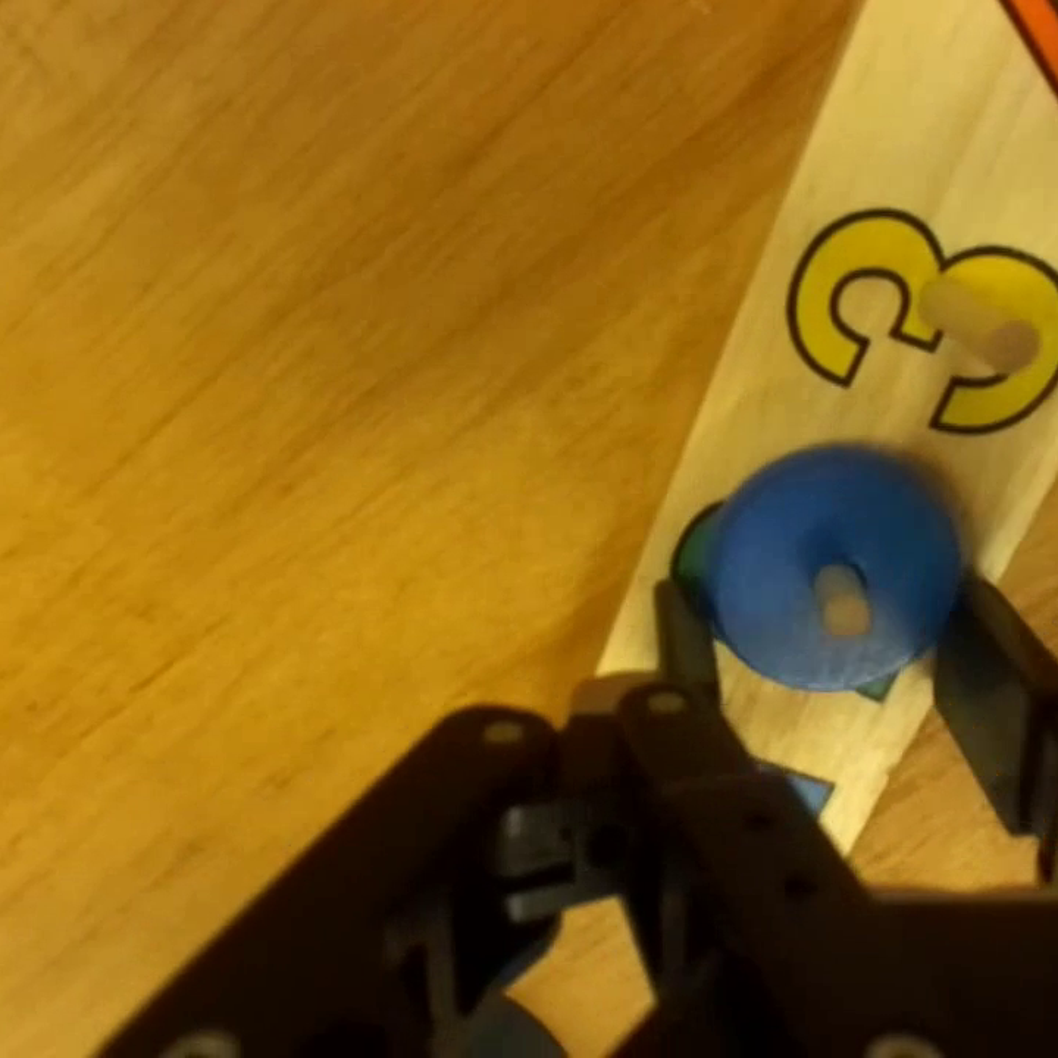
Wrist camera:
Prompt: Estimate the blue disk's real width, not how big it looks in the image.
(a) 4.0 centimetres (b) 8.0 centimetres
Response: (a) 4.0 centimetres

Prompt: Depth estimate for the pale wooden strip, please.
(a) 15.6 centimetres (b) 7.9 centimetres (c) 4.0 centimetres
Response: (a) 15.6 centimetres

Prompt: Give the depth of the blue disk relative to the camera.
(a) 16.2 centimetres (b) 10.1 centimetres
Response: (a) 16.2 centimetres

